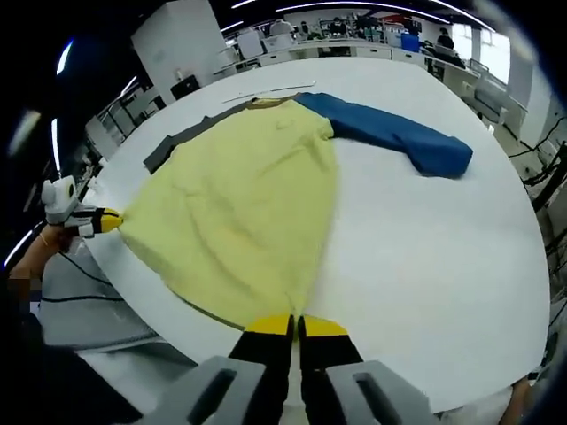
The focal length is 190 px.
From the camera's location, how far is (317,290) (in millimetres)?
139

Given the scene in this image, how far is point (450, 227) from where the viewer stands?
0.134 meters

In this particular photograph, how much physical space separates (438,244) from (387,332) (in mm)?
89

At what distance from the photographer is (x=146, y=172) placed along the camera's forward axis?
35.5 centimetres

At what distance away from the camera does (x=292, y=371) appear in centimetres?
11.2

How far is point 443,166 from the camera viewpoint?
16.3 cm

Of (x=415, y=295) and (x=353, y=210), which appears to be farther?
(x=353, y=210)

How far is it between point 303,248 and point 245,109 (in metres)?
0.356

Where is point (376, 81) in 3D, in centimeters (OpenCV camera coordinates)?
(20.9, -36.1, 32.2)

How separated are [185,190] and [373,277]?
0.248 meters

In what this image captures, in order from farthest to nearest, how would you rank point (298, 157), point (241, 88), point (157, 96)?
1. point (157, 96)
2. point (241, 88)
3. point (298, 157)

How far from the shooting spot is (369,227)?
0.156m

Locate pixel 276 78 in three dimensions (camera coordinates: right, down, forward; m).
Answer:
(-0.050, -0.484, 0.462)

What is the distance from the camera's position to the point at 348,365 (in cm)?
5.6

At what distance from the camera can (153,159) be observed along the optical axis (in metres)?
0.358

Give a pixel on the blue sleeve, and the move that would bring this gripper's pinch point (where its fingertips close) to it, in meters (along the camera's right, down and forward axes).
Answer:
(390,133), offset (0.120, -0.183, 0.076)

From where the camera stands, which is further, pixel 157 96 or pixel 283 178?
pixel 157 96

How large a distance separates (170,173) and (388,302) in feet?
1.187
